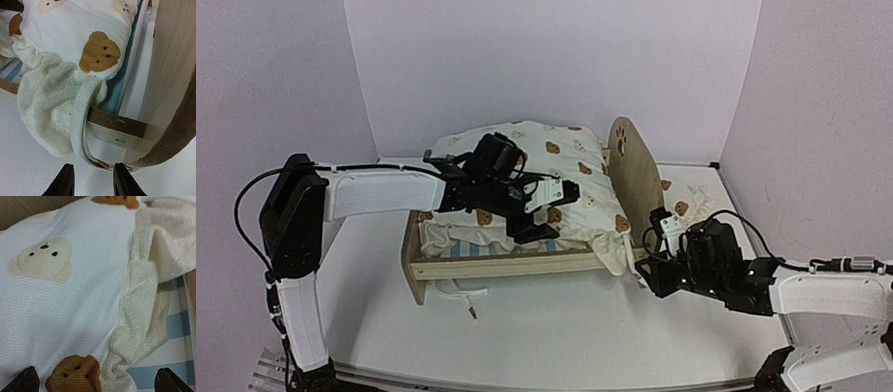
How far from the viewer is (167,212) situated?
4.84 inches

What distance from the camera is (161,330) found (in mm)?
140

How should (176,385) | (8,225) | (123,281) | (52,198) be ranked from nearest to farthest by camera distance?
(176,385) < (123,281) < (52,198) < (8,225)

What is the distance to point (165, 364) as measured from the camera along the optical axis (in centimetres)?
13.4

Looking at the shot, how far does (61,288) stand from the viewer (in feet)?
0.352

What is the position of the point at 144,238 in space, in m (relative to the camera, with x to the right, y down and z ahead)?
(0.032, -0.038, 0.120)

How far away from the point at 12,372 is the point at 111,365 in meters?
0.061

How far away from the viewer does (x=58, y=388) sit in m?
0.095

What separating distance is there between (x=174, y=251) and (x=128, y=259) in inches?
1.25

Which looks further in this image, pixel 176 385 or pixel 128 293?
pixel 128 293

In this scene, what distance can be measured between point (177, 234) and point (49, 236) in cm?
9.1

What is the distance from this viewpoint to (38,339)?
3.95 inches

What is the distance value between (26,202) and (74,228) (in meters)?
0.121

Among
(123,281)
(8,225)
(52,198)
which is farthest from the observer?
(8,225)

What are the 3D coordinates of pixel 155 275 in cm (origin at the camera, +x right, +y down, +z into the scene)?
(3.9, -1.2, 12.4)

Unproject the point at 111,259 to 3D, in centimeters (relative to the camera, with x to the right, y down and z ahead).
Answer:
(0.8, -2.2, 11.7)

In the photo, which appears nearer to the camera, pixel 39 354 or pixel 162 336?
pixel 39 354

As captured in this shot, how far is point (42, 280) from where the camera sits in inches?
4.21

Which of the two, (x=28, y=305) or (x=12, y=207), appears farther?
(x=12, y=207)

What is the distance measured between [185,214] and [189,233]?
16 mm

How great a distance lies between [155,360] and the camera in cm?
14.0

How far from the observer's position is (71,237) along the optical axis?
0.388 ft

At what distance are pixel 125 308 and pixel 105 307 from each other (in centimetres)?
1.5
